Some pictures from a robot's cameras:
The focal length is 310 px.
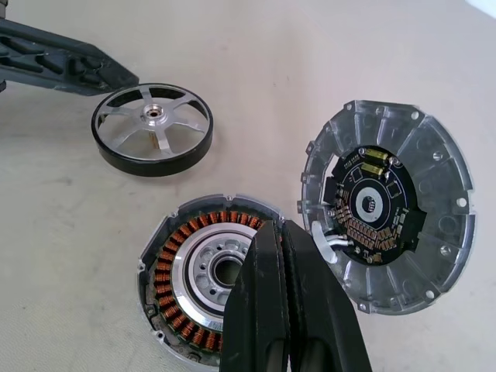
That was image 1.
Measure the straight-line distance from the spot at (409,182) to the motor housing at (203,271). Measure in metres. 0.102
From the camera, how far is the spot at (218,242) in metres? 0.164
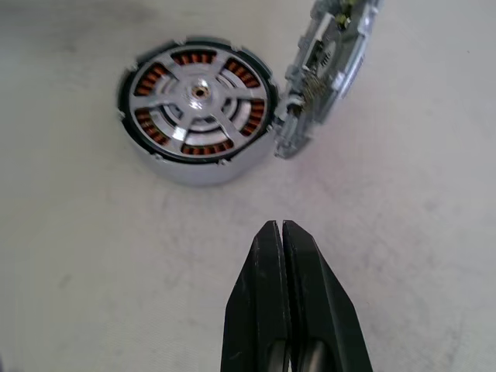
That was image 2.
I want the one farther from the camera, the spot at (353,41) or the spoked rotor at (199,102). spoked rotor at (199,102)
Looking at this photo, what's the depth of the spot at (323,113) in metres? 0.125
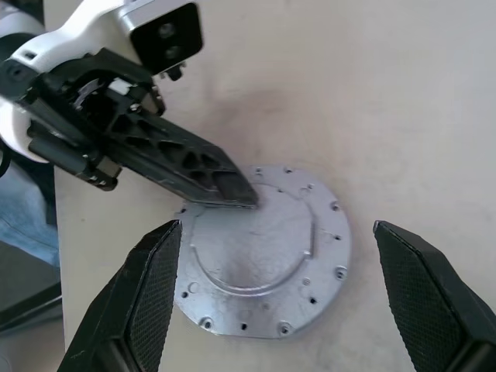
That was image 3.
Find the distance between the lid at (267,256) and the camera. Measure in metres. 0.137
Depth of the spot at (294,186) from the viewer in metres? 0.153
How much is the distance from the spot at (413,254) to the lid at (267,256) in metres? 0.069
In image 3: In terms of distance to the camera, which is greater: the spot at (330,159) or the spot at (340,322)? spot at (330,159)
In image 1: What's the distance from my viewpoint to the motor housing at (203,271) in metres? 0.154
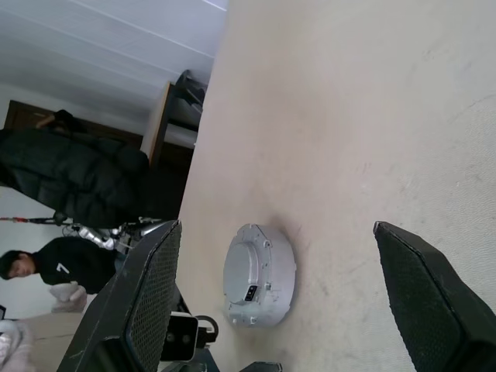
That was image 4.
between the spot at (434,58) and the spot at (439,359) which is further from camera spot at (434,58)
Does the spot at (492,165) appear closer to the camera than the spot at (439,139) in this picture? Yes.
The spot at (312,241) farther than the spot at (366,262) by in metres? 0.047
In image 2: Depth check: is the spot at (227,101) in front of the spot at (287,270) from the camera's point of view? No.
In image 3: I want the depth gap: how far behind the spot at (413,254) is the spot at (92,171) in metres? 0.052
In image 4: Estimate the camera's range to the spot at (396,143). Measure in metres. 0.184
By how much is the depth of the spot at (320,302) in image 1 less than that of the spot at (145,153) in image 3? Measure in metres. 0.063
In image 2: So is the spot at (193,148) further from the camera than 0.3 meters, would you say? No.
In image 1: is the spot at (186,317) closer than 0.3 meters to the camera Yes.
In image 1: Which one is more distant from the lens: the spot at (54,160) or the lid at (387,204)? spot at (54,160)
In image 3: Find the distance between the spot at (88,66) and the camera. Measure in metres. 0.127
